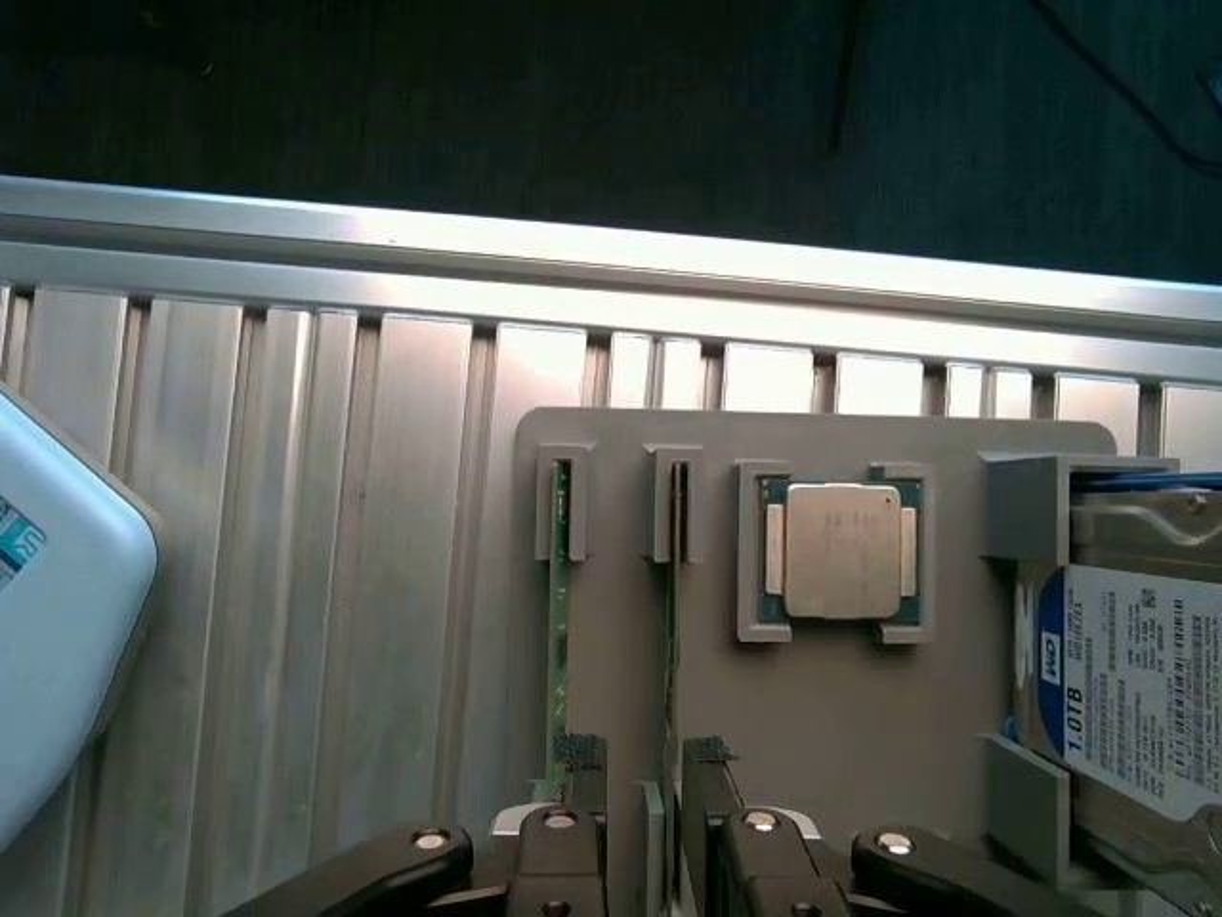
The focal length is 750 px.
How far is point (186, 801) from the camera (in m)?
0.251
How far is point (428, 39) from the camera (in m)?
1.141
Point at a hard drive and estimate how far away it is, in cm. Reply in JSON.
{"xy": [1117, 648], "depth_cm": 20.1}
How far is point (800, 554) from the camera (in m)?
0.240
